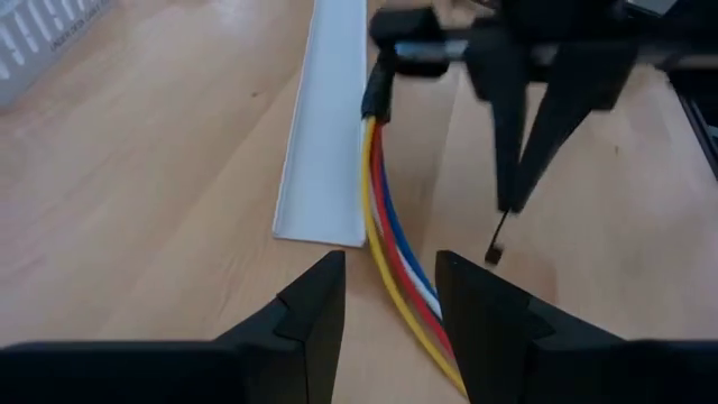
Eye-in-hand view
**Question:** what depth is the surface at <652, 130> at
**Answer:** 14.7 in

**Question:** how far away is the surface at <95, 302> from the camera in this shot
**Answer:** 6.5 in

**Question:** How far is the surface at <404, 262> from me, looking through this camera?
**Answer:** 8.0 in

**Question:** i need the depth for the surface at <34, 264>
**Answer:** 6.7 in

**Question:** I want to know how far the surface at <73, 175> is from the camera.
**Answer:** 7.9 in

